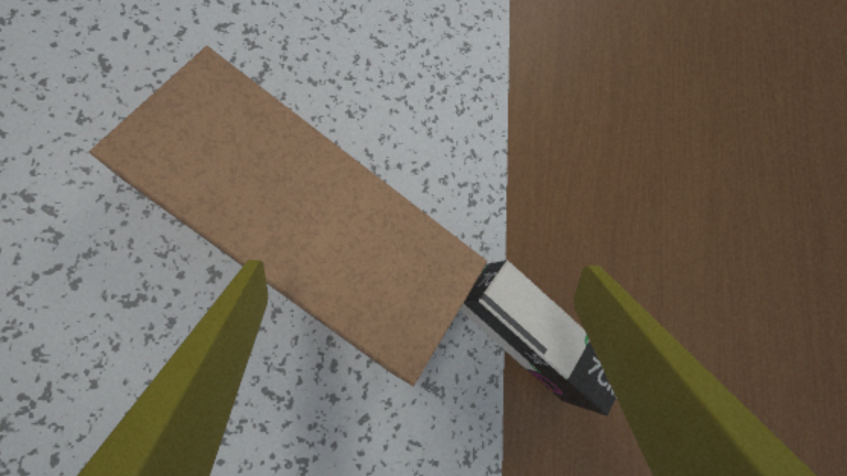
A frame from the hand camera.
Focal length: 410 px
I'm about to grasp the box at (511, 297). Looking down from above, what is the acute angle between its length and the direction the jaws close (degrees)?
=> About 39 degrees
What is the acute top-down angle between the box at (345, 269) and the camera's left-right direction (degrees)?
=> About 34 degrees
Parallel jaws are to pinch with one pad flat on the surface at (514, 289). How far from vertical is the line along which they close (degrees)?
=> About 0 degrees
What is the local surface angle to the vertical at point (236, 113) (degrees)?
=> About 90 degrees
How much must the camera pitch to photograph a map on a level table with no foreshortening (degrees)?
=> About 22 degrees
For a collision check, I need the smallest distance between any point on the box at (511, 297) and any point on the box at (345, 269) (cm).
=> About 0.6 cm
